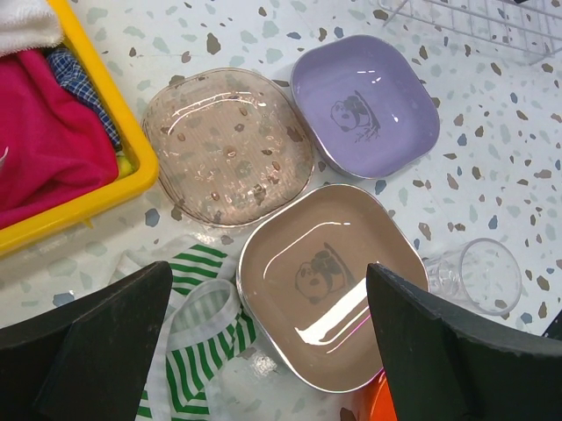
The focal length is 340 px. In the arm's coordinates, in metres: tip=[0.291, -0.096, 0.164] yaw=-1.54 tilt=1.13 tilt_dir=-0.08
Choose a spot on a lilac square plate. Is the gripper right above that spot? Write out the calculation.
Lilac square plate: pixel (367, 109)
Going straight down, the gripper lands at: (239, 286)
Gap right in the image ≈ 0.139 m
Gap up in the image ≈ 0.196 m
Image right, in the arm's axes = (cos(yaw), sin(yaw)) = (cos(-1.54), sin(-1.54)) = (0.031, -1.000)
Image up, in the arm's axes = (-sin(yaw), cos(yaw)) = (1.000, 0.031)
Move = gap right × image right + gap up × image up = 0.139 × (0.031, -1.000) + 0.196 × (1.000, 0.031) = (0.200, -0.133) m
Target = tip + move = (0.291, -0.096) + (0.200, -0.133) = (0.491, -0.229) m
Distance to move = √(0.200² + (-0.133)²) = 0.240 m
Lined up (within 0.02 m)? 0.240 ≥ 0.02, so no
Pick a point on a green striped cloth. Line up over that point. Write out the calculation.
Green striped cloth: pixel (194, 364)
Going straight down, the gripper lands at: (239, 286)
Gap right in the image ≈ -0.028 m
Gap up in the image ≈ -0.055 m
Image right, in the arm's axes = (cos(yaw), sin(yaw)) = (cos(-1.54), sin(-1.54)) = (0.031, -1.000)
Image up, in the arm's axes = (-sin(yaw), cos(yaw)) = (1.000, 0.031)
Move = gap right × image right + gap up × image up = -0.028 × (0.031, -1.000) + (-0.055) × (1.000, 0.031) = (-0.056, 0.026) m
Target = tip + move = (0.291, -0.096) + (-0.056, 0.026) = (0.235, -0.070) m
Distance to move = √((-0.056)² + 0.026²) = 0.062 m
Lined up before moving (within 0.02 m)? 0.062 ≥ 0.02, so no
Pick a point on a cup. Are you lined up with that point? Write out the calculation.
Cup: pixel (477, 275)
Going straight down, the gripper lands at: (239, 286)
Gap right in the image ≈ 0.213 m
Gap up in the image ≈ 0.012 m
Image right, in the arm's axes = (cos(yaw), sin(yaw)) = (cos(-1.54), sin(-1.54)) = (0.031, -1.000)
Image up, in the arm's axes = (-sin(yaw), cos(yaw)) = (1.000, 0.031)
Move = gap right × image right + gap up × image up = 0.213 × (0.031, -1.000) + 0.012 × (1.000, 0.031) = (0.019, -0.213) m
Target = tip + move = (0.291, -0.096) + (0.019, -0.213) = (0.310, -0.309) m
Distance to move = √(0.019² + (-0.213)²) = 0.214 m
Lined up (within 0.02 m)? 0.214 ≥ 0.02, so no
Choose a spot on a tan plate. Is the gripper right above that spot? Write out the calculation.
Tan plate: pixel (305, 259)
Going straight down, the gripper lands at: (239, 286)
Gap right in the image ≈ 0.061 m
Gap up in the image ≈ 0.027 m
Image right, in the arm's axes = (cos(yaw), sin(yaw)) = (cos(-1.54), sin(-1.54)) = (0.031, -1.000)
Image up, in the arm's axes = (-sin(yaw), cos(yaw)) = (1.000, 0.031)
Move = gap right × image right + gap up × image up = 0.061 × (0.031, -1.000) + 0.027 × (1.000, 0.031) = (0.029, -0.060) m
Target = tip + move = (0.291, -0.096) + (0.029, -0.060) = (0.320, -0.156) m
Distance to move = √(0.029² + (-0.060)²) = 0.067 m
Lined up (within 0.02 m)? 0.067 ≥ 0.02, so no
